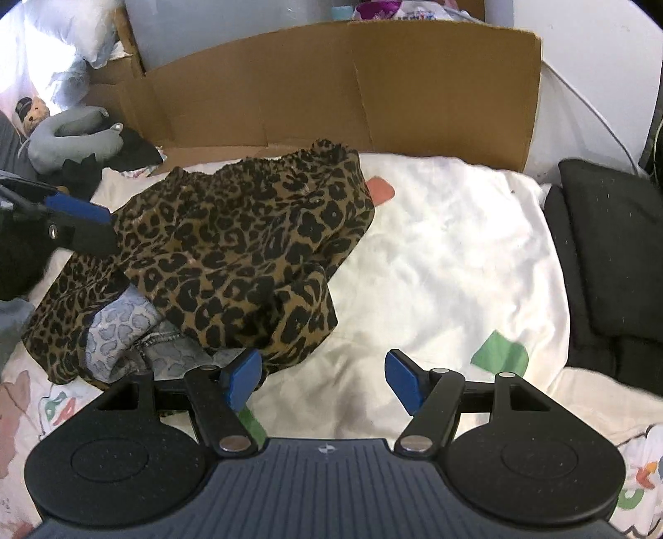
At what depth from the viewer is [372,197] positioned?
0.329 metres

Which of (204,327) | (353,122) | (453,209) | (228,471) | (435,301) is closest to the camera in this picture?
(228,471)

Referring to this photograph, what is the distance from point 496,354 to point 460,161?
25.9cm

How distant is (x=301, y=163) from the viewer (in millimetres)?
377

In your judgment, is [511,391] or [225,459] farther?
[511,391]

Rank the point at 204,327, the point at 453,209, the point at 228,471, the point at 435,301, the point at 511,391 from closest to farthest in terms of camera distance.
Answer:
the point at 228,471, the point at 511,391, the point at 204,327, the point at 435,301, the point at 453,209

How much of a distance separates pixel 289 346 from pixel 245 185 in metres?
0.247

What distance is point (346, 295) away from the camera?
0.843 ft

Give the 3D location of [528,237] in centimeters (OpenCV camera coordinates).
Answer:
(19.8, -4.1, 25.2)

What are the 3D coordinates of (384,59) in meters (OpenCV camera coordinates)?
(0.069, -0.270, 0.300)

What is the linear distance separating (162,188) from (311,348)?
1.143 feet

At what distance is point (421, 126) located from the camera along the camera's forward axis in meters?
0.355

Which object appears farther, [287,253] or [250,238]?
[250,238]

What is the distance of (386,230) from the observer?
0.296m

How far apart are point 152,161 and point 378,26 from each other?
0.538 meters

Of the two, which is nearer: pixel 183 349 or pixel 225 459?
pixel 225 459

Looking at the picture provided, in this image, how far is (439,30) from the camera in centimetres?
23.7

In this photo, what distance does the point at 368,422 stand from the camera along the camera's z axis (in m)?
0.180

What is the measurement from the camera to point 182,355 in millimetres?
202

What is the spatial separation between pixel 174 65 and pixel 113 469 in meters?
0.667

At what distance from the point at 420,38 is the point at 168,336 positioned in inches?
15.47

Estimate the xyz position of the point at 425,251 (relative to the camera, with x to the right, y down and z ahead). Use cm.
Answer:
(9.0, -2.6, 27.2)

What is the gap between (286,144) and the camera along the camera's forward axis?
0.484 meters
